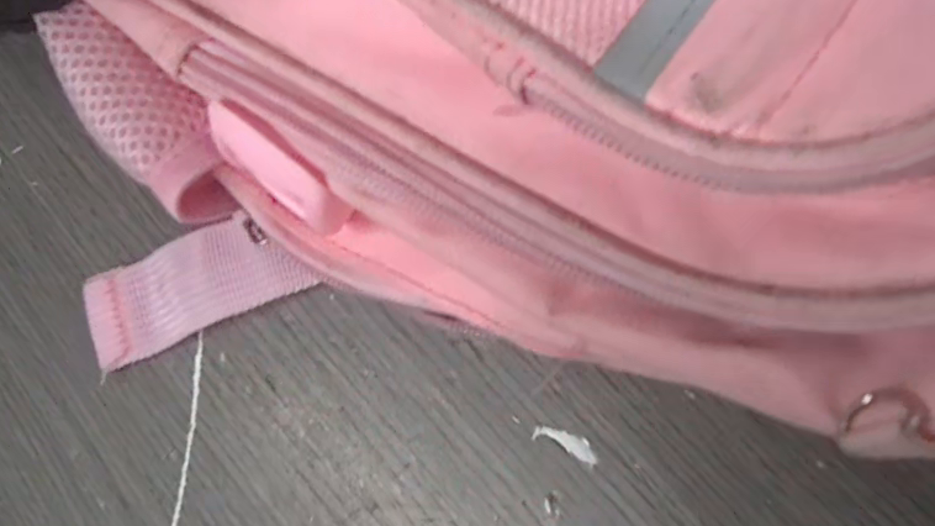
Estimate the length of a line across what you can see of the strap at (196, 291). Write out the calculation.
Physical size ≈ 2.6 cm
Opposite edges: (176, 241), (211, 325)
Apparent size = sqrt((211 - 176)^2 + (325 - 241)^2) = 91 px
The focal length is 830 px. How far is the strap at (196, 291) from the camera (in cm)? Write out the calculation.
Depth = focal length * physical size / apparent size = 830 * 2.6 / 91 = 23.7 cm
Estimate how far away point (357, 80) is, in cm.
15.4
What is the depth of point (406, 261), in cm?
16.9
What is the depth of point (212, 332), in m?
0.231
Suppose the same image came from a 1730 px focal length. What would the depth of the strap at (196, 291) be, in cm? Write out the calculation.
Depth = focal length * physical size / apparent size = 1730 * 2.6 / 91 = 49.4 cm
